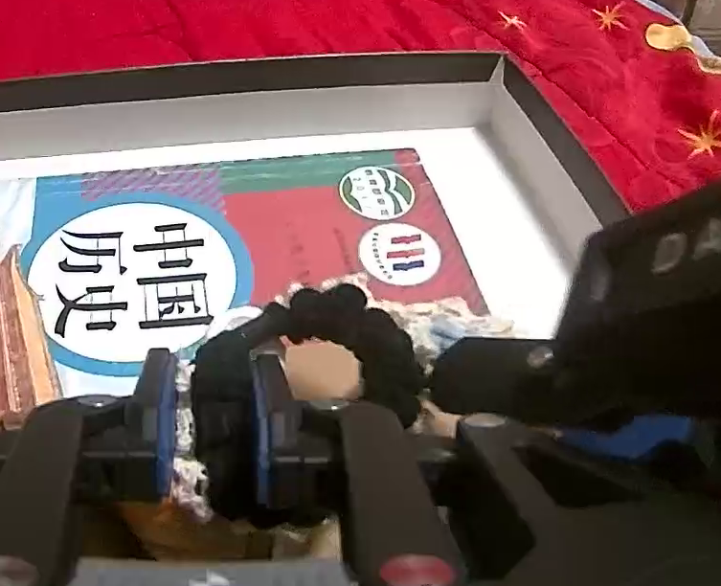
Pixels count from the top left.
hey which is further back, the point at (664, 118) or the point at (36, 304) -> point at (664, 118)
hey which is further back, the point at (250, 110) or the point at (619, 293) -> point at (250, 110)
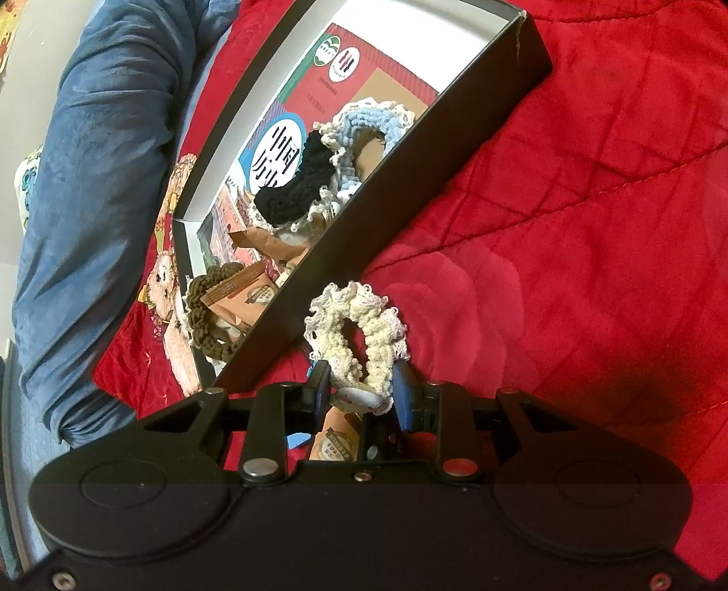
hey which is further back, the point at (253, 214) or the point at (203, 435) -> point at (253, 214)
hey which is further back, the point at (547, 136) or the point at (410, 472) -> point at (547, 136)
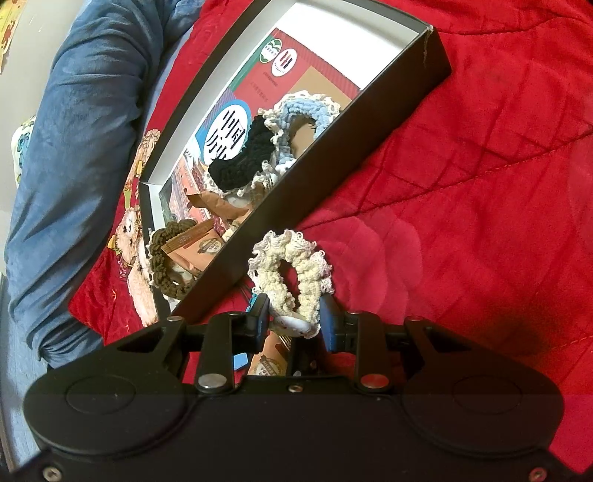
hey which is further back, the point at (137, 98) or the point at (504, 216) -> point at (137, 98)
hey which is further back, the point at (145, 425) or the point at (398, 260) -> point at (398, 260)
